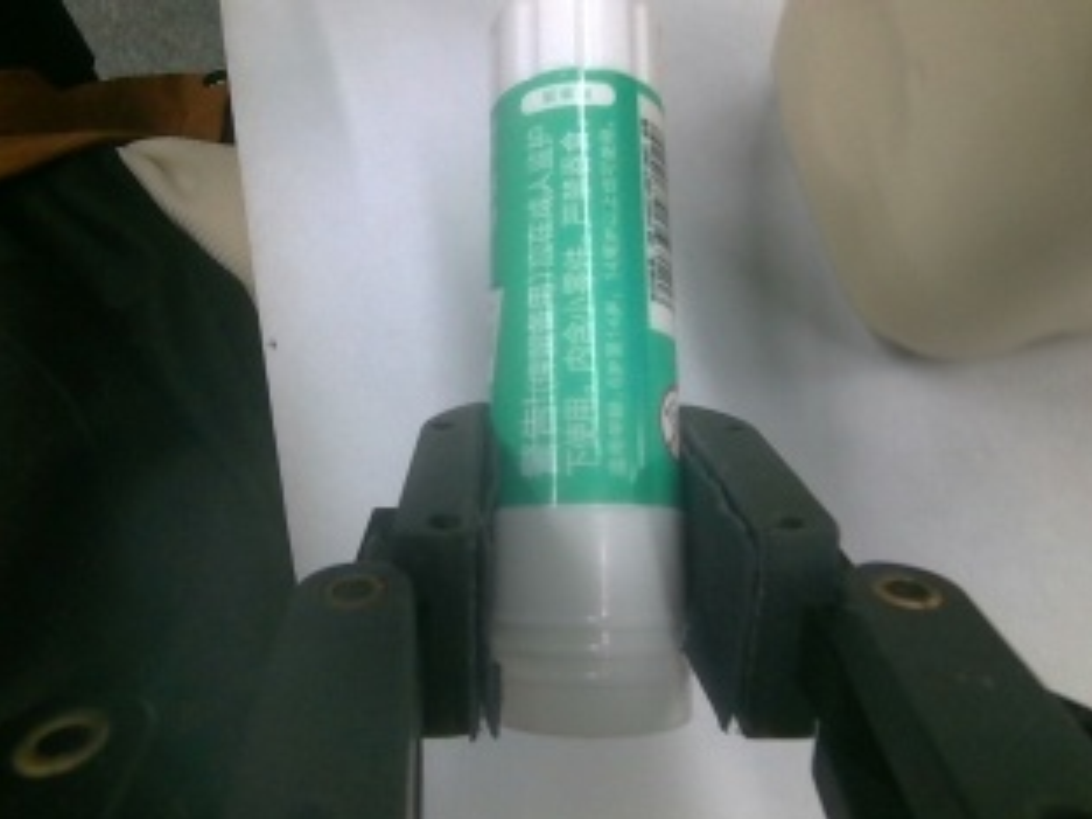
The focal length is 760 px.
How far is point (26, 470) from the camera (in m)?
0.216
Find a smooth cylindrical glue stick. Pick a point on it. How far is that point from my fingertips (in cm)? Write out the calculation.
Where the fingertips would meet: at (572, 477), depth ≈ 11.2 cm
Smooth cylindrical glue stick: at (589, 526), depth ≈ 7.8 cm
Ahead = object depth − fingertip depth = 7.8 − 11.2 = -3.4 cm
Right of the fingertips ≈ -0.1 cm
Down from the fingertips ≈ 0.3 cm
Straight-line distance = √(ahead² + right² + down²) = √((-3.4)² + (-0.1)² + 0.3²) = 3.4 cm
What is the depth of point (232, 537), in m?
0.234
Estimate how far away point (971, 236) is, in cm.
10.5
